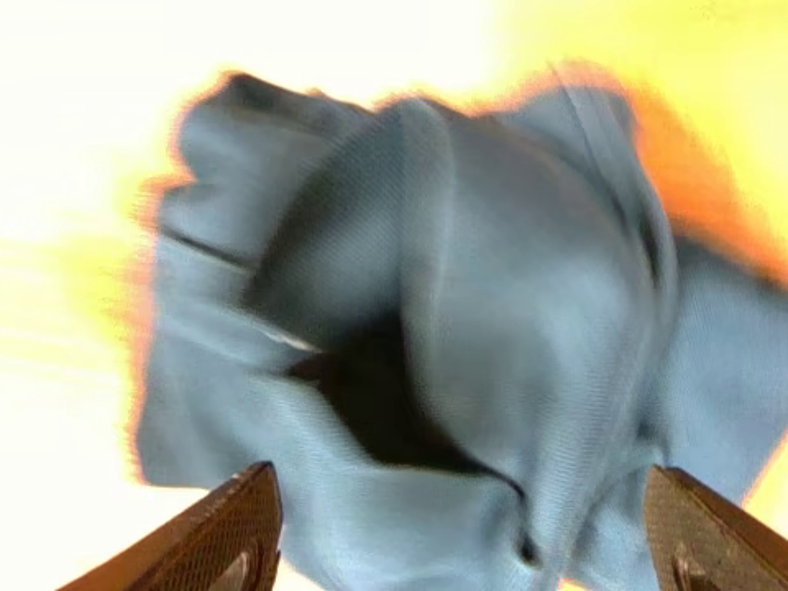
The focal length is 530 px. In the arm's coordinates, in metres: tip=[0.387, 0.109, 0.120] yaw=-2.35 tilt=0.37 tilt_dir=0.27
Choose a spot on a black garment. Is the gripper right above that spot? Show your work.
Black garment: at (536, 289)
Going straight down, the gripper lands at: (555, 347)
Error right in the picture ≈ -0.008 m
Error up in the picture ≈ 0.018 m
Picture right, in the arm's axes = (cos(yaw), sin(yaw)) = (cos(-2.35), sin(-2.35)) = (-0.703, -0.711)
Picture up, in the arm's axes = (-sin(yaw), cos(yaw)) = (0.711, -0.703)
Move = error right × picture right + error up × picture up = -0.008 × (-0.703, -0.711) + 0.018 × (0.711, -0.703) = (0.018, -0.007) m
New position = tip + move = (0.387, 0.109) + (0.018, -0.007) = (0.405, 0.102) m
Distance to move = √(0.018² + (-0.007)²) = 0.019 m
Lined up (within 0.02 m)? 0.019 < 0.02, so yes
